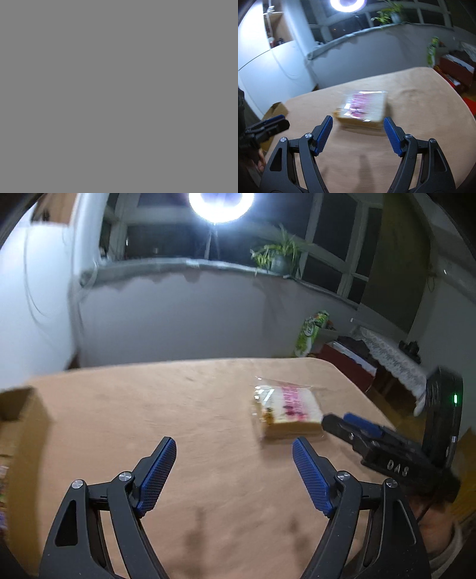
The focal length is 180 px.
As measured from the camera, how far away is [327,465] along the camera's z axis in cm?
8.0

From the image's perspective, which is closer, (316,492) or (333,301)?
(316,492)

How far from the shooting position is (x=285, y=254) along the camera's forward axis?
0.615 meters

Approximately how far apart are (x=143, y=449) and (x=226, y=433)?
0.109m

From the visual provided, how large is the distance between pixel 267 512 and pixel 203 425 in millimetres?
140

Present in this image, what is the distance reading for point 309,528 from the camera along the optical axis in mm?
146

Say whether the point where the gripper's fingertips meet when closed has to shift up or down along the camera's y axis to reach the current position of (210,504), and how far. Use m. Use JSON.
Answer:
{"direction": "down", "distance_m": 0.082}

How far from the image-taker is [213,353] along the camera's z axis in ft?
2.709

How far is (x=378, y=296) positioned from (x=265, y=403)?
1317 millimetres

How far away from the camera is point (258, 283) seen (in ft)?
2.225

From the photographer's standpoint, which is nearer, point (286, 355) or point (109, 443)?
point (109, 443)

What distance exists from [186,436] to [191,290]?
602 millimetres

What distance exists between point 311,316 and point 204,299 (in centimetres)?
58.9

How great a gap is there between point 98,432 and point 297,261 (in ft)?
2.988

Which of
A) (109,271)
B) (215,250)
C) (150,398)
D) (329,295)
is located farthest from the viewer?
(329,295)

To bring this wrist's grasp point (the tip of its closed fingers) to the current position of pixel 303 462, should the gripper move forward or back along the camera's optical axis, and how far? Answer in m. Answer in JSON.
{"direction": "back", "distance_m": 0.036}

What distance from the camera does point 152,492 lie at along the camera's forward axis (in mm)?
71

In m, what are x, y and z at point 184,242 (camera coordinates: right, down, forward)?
(-0.348, -1.039, 0.928)

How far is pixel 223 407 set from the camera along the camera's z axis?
0.902 feet

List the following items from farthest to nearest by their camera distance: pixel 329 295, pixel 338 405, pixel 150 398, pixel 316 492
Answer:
pixel 329 295
pixel 338 405
pixel 150 398
pixel 316 492

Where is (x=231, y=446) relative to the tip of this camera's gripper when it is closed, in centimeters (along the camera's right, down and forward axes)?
(-0.3, 3.6, 9.3)

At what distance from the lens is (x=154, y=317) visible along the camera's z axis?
62.6 centimetres

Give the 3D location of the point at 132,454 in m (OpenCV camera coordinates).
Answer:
(-0.120, 0.075, 0.183)

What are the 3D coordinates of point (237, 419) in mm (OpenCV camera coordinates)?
(4, 41, 261)

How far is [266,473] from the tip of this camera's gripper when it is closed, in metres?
0.102

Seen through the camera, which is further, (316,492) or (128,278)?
(128,278)

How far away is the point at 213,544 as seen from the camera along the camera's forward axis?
0.126 metres
